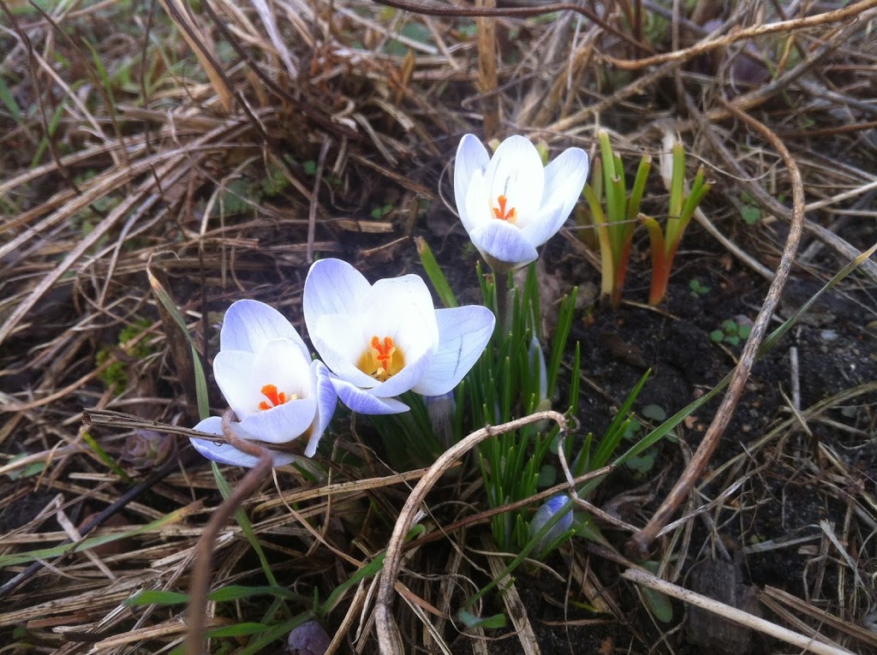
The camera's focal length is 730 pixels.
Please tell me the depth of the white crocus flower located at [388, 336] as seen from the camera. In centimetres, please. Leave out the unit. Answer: 23.0
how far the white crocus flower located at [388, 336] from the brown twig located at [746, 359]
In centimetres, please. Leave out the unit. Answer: 11.4
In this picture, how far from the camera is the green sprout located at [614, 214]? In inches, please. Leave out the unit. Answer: 11.4
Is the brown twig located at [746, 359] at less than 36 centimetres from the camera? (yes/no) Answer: Yes
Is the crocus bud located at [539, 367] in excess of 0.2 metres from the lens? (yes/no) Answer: Yes
